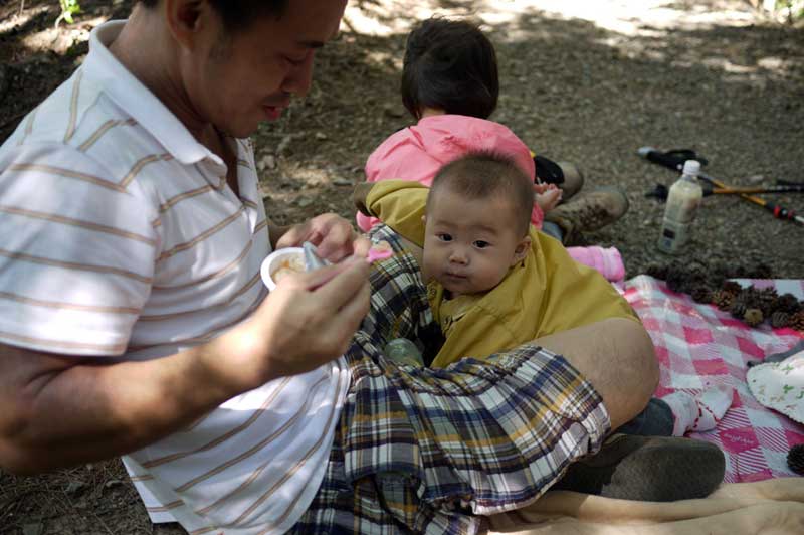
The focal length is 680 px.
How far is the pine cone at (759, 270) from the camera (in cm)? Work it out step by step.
Opposite edges: (748, 274), (772, 274)
True span ≈ 12.4 cm
Span in pixels = 772 − 748 = 24 px
Distance from the camera = focal length × true span ÷ span in pixels = 680 × 12.4 ÷ 24 = 351.3 cm
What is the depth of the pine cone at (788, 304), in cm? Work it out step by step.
Opposite edges: (776, 303), (803, 303)
True span ≈ 12.7 cm
Span in pixels = 803 − 776 = 27 px
Distance from the camera = focal length × true span ÷ span in pixels = 680 × 12.7 ÷ 27 = 319.9 cm
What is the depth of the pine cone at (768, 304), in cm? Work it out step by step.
Opposite edges: (769, 286), (764, 317)
True span ≈ 14.6 cm
Span in pixels = √((769 − 764)² + (317 − 286)²) = 31 px
Distance from the camera = focal length × true span ÷ span in pixels = 680 × 14.6 ÷ 31 = 320.3 cm
